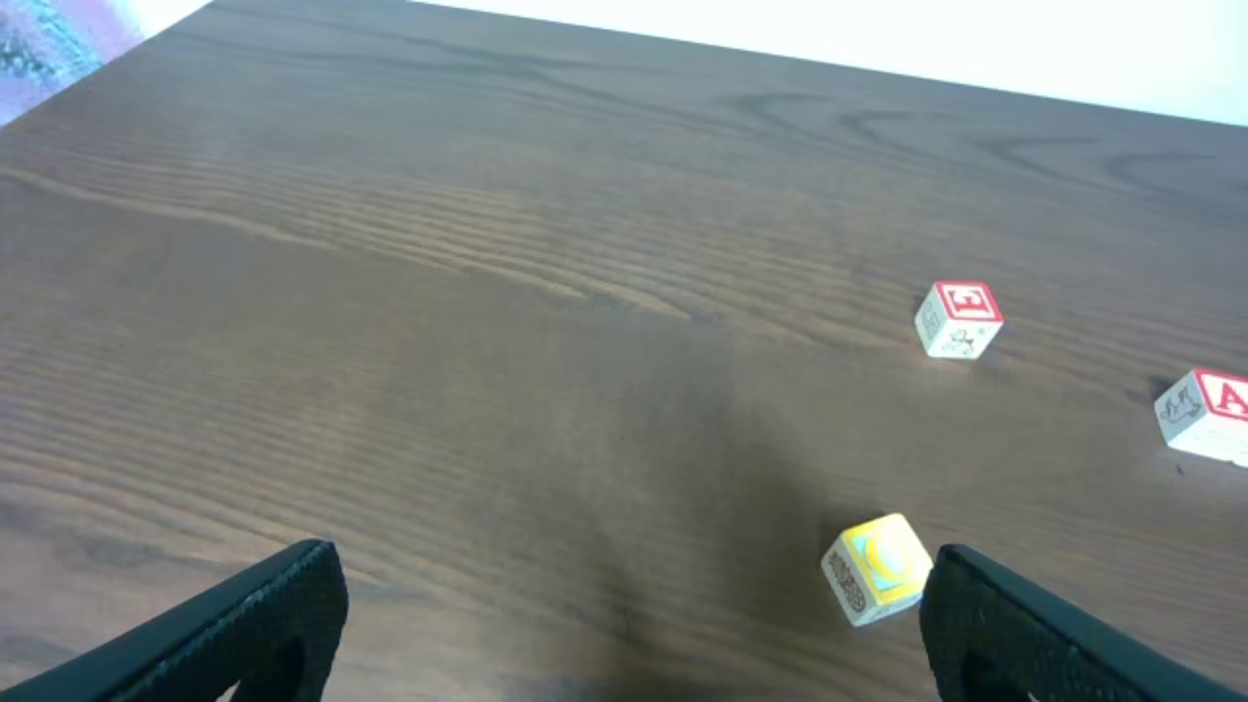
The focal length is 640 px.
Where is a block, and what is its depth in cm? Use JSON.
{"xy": [878, 562], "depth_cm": 24.4}
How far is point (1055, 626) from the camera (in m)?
0.068
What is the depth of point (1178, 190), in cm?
46.9
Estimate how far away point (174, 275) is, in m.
0.365
